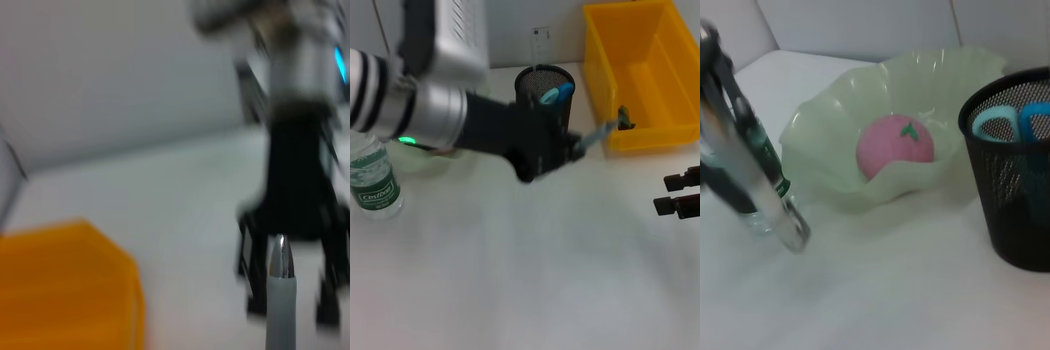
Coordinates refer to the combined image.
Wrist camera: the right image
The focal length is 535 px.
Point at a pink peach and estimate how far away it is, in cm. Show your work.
Position in the image: (894, 149)
Edge pixels: (856, 153), (929, 133)
Apparent size = sqrt((929 - 856)**2 + (153 - 133)**2) = 76 px
Real size ~ 6.3 cm
Depth = focal length * real size / apparent size = 535 * 6.3 / 76 = 44.3 cm
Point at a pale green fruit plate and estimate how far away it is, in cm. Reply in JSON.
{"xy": [828, 133], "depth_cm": 54.2}
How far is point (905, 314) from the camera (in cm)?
36.6
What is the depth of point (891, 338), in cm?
35.4
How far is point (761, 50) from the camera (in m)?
0.909
